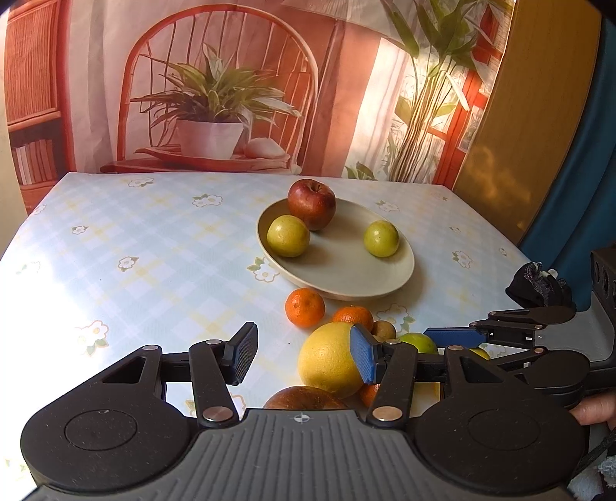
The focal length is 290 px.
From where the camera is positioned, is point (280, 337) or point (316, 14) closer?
point (280, 337)

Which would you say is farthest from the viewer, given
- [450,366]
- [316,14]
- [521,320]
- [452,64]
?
[452,64]

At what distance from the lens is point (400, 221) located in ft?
1.526

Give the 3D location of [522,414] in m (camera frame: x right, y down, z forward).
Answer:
(0.054, 0.038, 0.048)

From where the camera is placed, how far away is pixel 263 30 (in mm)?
409

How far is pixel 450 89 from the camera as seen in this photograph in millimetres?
573

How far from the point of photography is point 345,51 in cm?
47.4

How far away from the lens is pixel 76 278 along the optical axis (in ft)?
0.797

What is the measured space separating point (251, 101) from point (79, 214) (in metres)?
0.382

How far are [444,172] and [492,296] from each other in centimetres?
52.0

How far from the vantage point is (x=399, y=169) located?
717 millimetres

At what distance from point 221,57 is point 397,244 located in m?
0.461

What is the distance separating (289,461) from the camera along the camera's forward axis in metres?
0.046

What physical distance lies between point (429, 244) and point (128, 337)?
42.2 centimetres

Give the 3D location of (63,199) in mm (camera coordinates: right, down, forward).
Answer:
(-387, -100, 342)

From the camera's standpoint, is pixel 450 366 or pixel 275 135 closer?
pixel 450 366

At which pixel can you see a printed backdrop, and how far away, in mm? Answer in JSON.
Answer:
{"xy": [216, 100], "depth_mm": 489}

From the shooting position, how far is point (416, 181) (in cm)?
74.7
